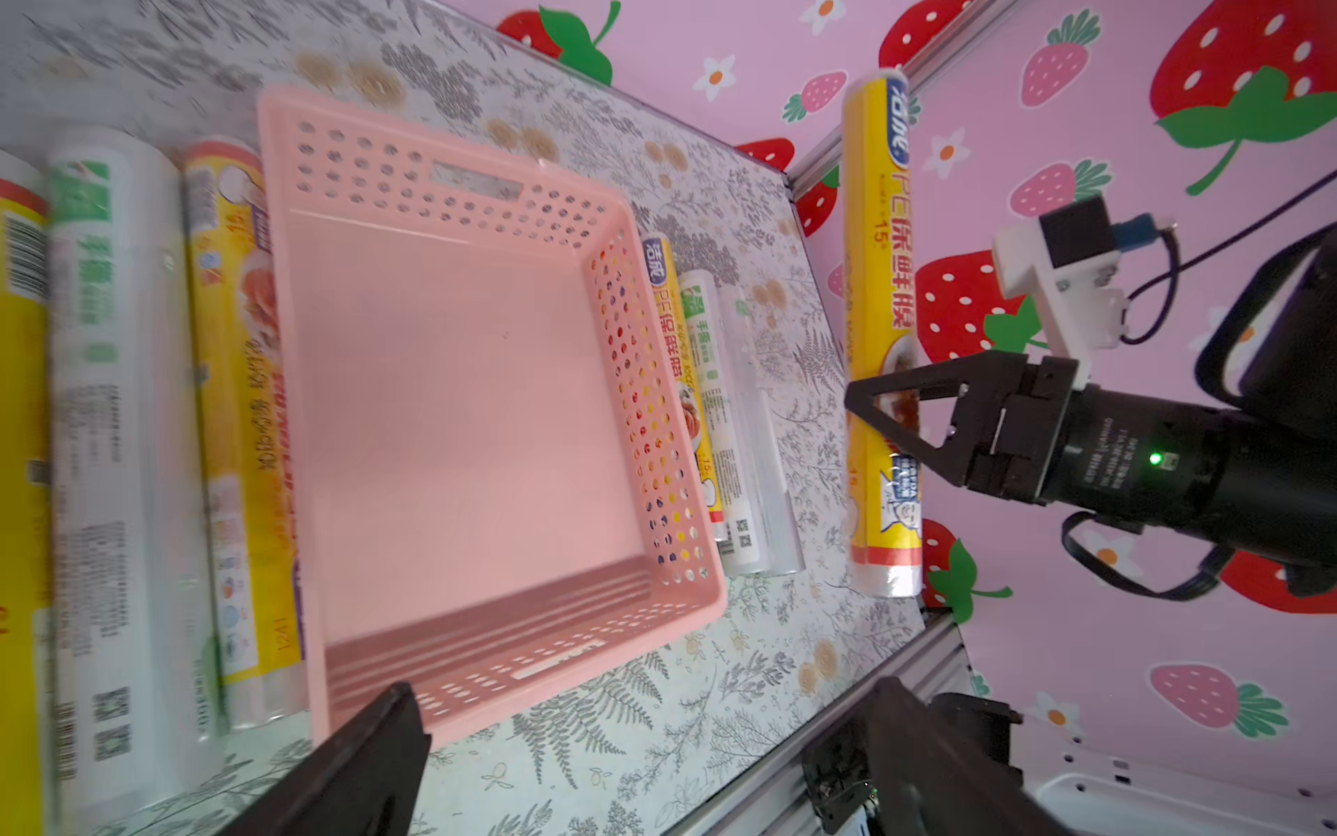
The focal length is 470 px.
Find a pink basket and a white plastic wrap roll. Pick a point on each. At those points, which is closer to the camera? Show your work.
Pink basket: at (508, 547), depth ≈ 34.6 cm
White plastic wrap roll: at (136, 657), depth ≈ 19.7 cm
Comparison: 19.7 < 34.6
Answer: white plastic wrap roll
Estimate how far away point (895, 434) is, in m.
0.271
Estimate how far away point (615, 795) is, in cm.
33.8
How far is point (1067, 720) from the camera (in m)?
0.586
